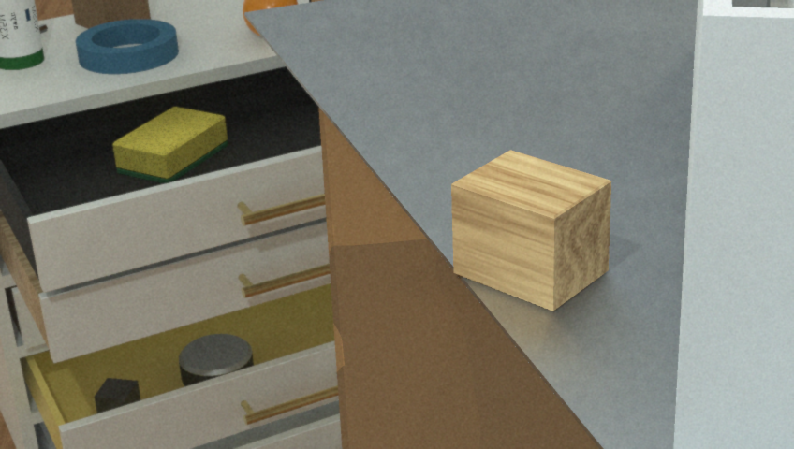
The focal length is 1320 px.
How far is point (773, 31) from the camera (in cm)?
29.0
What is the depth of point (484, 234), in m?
0.42
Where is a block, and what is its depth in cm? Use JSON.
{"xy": [531, 228], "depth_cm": 40.3}
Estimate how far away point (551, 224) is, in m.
0.40
